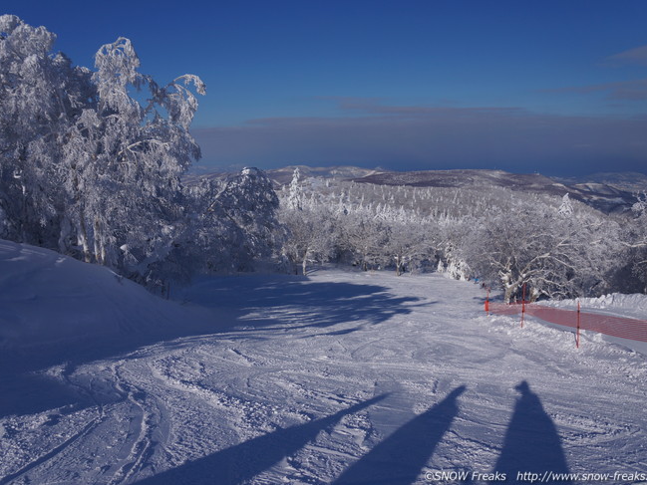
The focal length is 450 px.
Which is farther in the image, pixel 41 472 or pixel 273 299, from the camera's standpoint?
pixel 273 299

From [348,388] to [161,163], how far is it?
40.7ft

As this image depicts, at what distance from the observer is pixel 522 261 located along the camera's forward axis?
87.6 feet

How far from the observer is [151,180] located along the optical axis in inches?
641

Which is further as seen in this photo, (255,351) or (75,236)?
(75,236)

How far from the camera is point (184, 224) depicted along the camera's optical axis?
18.4m

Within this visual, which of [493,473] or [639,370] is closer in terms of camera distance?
[493,473]

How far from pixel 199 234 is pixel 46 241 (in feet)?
20.9

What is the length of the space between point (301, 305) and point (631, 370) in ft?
48.2

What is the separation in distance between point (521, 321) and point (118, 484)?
12.7 meters

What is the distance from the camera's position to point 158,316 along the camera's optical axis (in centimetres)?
1206

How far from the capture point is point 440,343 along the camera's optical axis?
1118 centimetres

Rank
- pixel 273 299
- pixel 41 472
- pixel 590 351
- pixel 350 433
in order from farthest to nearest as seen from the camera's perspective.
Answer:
pixel 273 299
pixel 590 351
pixel 350 433
pixel 41 472

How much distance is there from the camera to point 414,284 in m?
41.4

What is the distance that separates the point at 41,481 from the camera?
11.5 ft

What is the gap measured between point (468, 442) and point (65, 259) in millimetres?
10838

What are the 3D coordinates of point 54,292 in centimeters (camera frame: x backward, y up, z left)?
(-961, -108, 584)

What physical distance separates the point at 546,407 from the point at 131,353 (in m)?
6.63

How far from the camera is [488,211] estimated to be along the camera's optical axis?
94.7ft

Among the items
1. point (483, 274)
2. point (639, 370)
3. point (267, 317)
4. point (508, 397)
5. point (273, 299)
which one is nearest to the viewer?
point (508, 397)

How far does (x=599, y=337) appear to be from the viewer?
10201 mm

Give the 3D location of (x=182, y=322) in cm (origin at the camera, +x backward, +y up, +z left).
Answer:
(-1275, -228, 403)

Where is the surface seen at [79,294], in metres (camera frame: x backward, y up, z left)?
(-10.16, -1.19, 5.60)
